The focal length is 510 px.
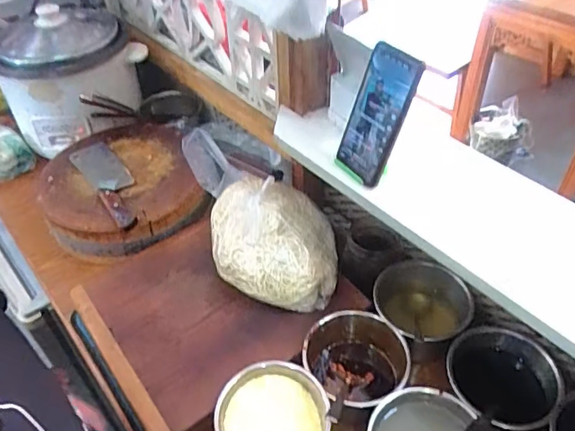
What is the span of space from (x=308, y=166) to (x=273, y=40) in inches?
7.46

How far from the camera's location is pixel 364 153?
625mm

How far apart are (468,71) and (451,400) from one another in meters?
1.91

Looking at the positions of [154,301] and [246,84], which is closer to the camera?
[154,301]

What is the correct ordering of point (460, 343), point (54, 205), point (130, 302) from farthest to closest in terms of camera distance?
point (54, 205)
point (130, 302)
point (460, 343)

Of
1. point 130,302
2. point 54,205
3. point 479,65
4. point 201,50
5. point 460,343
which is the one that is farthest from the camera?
point 479,65

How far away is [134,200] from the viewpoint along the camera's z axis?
2.763 ft

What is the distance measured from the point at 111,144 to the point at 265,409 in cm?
58.8

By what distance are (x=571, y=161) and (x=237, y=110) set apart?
180.0 centimetres

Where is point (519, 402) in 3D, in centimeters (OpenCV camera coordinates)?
(29.5, 23.8, 64.7)

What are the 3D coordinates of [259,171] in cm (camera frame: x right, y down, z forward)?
(-4.7, -7.4, 85.1)

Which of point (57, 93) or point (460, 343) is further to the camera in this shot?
point (57, 93)

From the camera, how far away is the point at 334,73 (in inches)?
29.00

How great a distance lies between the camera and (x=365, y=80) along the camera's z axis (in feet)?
2.05

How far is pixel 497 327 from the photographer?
2.184ft

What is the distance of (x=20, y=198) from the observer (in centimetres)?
96.8

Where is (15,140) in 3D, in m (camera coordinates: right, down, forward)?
(-0.533, -0.147, 0.995)

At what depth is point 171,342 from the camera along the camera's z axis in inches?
27.69

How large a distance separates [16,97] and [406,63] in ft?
2.39

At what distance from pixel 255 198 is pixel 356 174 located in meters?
0.18

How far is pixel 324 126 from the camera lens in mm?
737

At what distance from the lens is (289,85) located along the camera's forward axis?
0.78m

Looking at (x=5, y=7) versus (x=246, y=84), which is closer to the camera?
(x=246, y=84)
